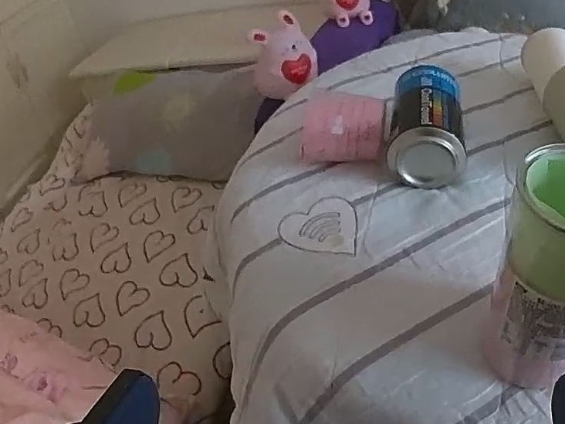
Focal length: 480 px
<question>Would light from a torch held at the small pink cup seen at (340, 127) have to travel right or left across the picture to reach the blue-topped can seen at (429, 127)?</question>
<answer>right</answer>
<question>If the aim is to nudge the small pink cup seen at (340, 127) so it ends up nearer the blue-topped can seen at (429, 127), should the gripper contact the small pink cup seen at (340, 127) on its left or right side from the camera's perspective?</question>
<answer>left</answer>
